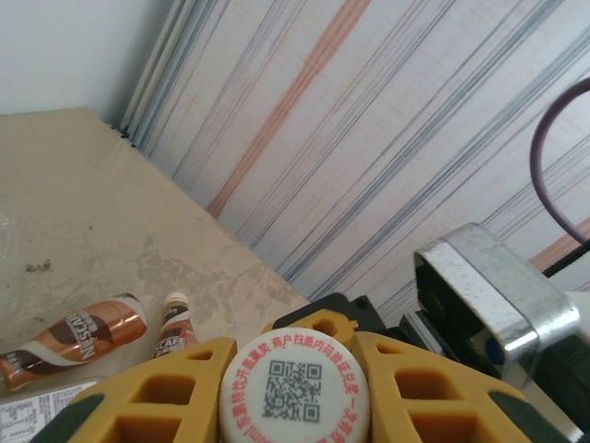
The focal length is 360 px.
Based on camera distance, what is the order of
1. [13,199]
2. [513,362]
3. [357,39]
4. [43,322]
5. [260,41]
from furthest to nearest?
[260,41], [357,39], [13,199], [43,322], [513,362]

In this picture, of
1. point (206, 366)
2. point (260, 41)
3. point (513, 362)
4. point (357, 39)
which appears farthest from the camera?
point (260, 41)

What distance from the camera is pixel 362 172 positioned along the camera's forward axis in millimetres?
666

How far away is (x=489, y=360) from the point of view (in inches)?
4.55

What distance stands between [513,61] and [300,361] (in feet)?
2.061

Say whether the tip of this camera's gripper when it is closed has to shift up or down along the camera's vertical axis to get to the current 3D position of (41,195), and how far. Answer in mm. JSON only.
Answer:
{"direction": "up", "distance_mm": 70}

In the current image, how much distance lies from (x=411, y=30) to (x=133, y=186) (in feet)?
1.779

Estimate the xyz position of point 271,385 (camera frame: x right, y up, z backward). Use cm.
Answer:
(-0.4, -3.3, -7.1)

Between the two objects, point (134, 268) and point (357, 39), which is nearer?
point (134, 268)

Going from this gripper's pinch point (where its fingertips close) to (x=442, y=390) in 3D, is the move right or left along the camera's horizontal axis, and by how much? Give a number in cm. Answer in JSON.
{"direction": "right", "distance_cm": 2.9}

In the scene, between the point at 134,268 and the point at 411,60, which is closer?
the point at 134,268

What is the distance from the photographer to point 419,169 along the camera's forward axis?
631 millimetres

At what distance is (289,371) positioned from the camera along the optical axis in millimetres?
73

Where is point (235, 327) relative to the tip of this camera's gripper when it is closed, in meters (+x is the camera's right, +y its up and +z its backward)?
(-0.089, -0.137, -0.475)

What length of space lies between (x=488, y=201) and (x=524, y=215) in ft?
0.202

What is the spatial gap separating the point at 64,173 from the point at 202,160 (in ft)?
0.871

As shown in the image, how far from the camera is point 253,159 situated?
2.390 ft

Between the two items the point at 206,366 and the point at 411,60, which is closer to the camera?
the point at 206,366

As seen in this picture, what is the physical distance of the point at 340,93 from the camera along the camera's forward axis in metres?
0.632

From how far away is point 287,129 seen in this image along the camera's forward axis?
0.685 metres

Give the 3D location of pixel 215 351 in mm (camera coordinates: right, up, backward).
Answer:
(-17, -30, -81)

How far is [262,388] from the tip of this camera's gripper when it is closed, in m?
0.024

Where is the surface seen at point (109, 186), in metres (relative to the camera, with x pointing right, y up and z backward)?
(-0.315, 0.056, -0.617)

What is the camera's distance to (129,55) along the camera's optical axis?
730 mm

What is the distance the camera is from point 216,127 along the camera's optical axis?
2.398 feet

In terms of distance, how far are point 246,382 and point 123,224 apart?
571 millimetres
